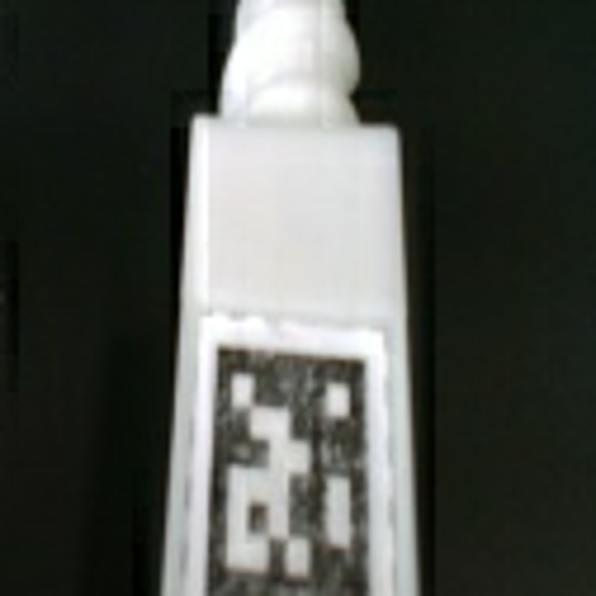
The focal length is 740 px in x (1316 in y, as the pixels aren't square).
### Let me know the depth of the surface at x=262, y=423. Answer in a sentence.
The surface at x=262, y=423 has a depth from the camera of 3.8 in.

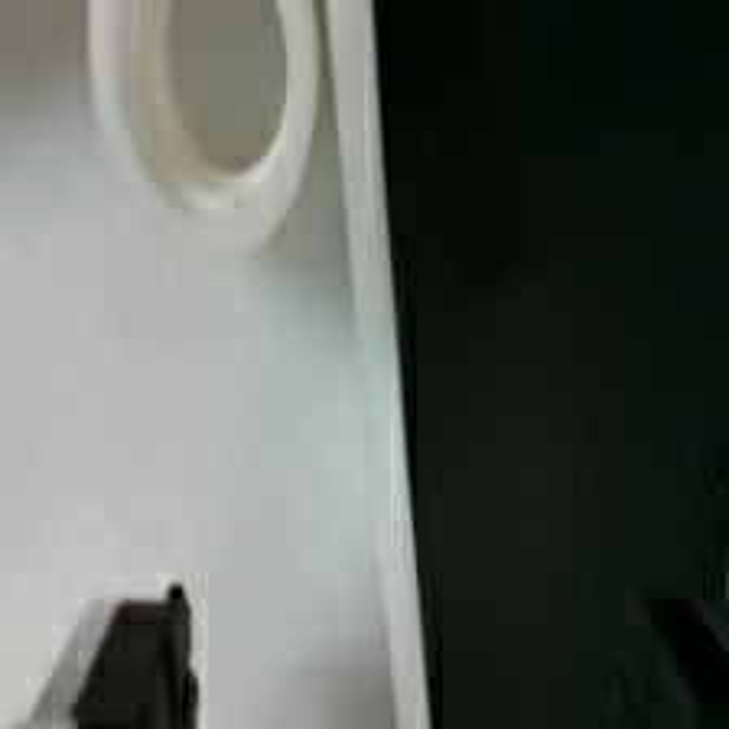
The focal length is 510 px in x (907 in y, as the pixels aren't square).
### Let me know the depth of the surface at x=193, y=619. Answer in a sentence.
The surface at x=193, y=619 has a depth from the camera of 4.9 in.

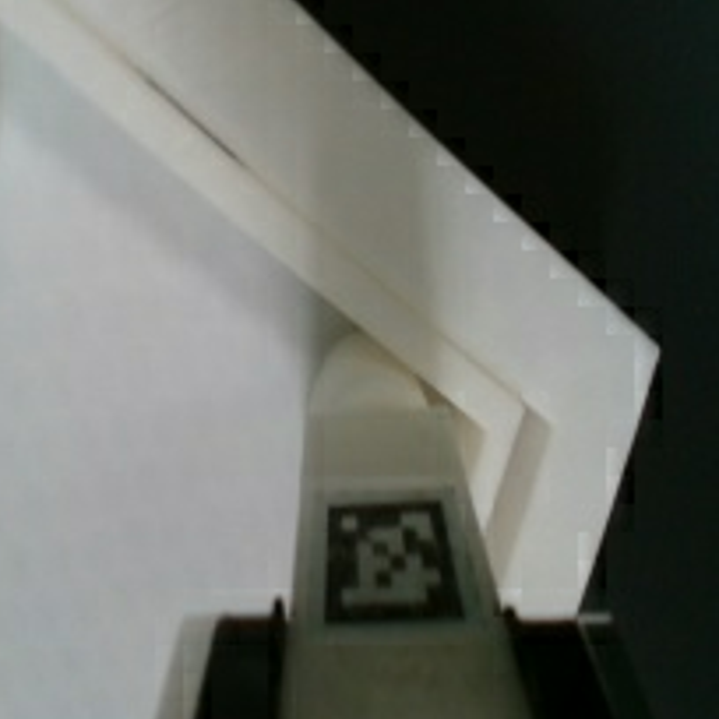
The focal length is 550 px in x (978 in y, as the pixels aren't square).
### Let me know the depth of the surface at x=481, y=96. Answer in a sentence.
The surface at x=481, y=96 has a depth from the camera of 5.8 in.

